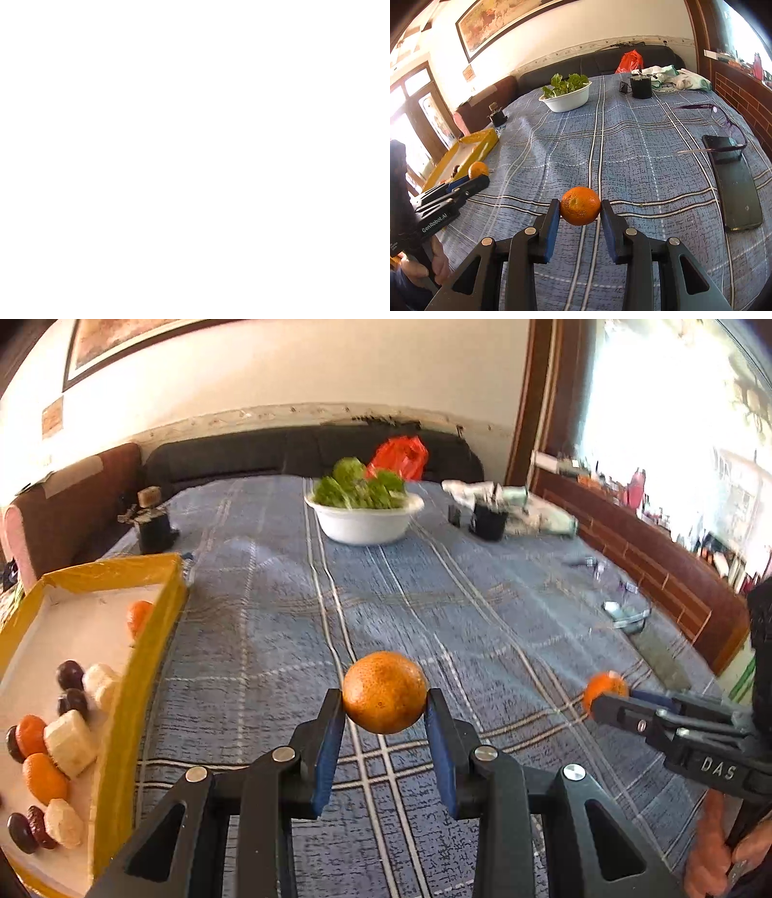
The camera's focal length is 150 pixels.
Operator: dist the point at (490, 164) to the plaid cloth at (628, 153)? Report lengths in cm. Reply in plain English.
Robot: In the real scene, the point at (490, 164) and the plaid cloth at (628, 153) are separated by 30.2 cm, point to point.
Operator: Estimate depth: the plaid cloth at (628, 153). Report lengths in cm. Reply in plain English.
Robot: The range from the camera to the plaid cloth at (628, 153) is 20.4 cm.
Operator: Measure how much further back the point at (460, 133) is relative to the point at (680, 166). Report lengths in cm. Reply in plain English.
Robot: The camera's distance to the point at (460, 133) is greater than its distance to the point at (680, 166) by 233.6 cm.
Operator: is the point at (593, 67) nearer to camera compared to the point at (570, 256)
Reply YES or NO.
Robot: NO
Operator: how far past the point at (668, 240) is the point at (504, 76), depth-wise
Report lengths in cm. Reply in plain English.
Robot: Behind the point at (668, 240), at a greater camera distance, sits the point at (504, 76), by 158.5 cm.
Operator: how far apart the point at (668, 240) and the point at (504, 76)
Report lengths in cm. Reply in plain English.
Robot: The estimated distance from the point at (504, 76) to the point at (668, 240) is 236.4 cm.
